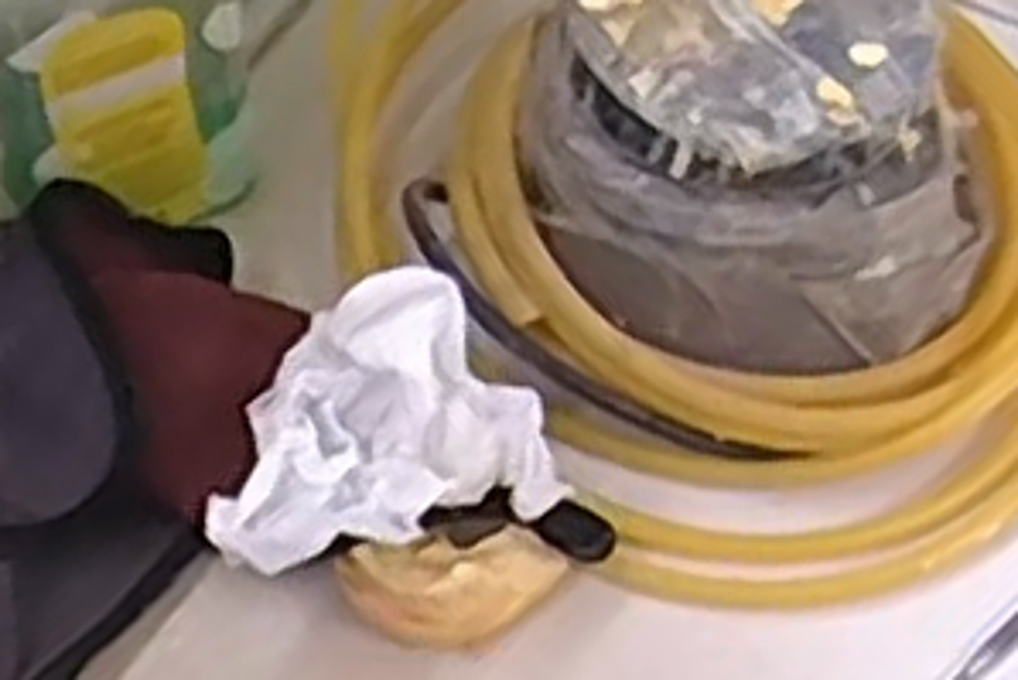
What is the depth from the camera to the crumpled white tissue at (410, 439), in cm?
52.6
